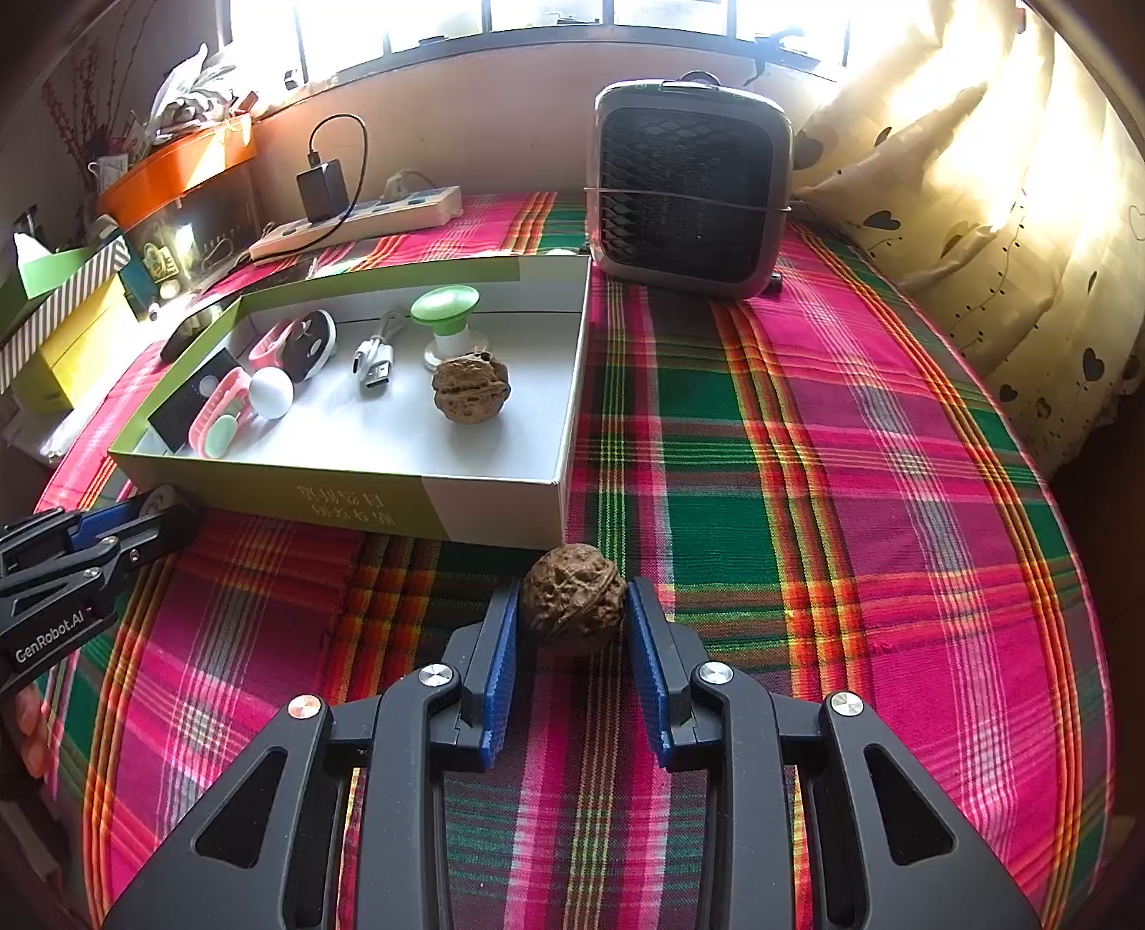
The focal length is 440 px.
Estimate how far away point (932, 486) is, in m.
0.150
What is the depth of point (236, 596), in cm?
12.7
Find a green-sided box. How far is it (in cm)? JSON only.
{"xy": [419, 453], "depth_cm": 16.6}
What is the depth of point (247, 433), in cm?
18.0
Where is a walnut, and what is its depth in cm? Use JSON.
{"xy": [574, 592], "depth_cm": 10.5}
